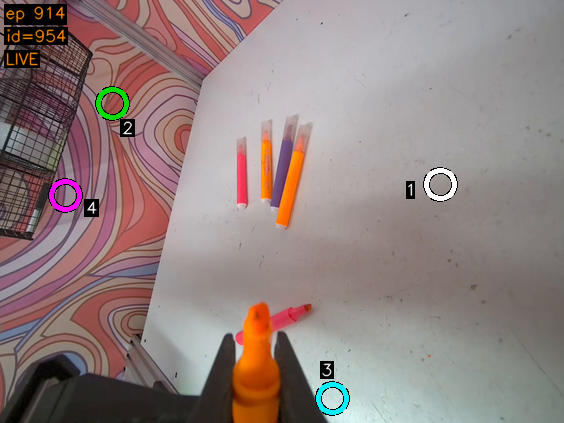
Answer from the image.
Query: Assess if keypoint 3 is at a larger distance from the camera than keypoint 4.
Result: no
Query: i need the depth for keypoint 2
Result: Approximately 561 mm.
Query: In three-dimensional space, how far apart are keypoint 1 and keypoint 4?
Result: It's about 684 mm.
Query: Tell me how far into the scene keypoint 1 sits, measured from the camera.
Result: I'd say 211 mm.
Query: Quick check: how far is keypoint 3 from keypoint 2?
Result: Estimated: 728 mm.
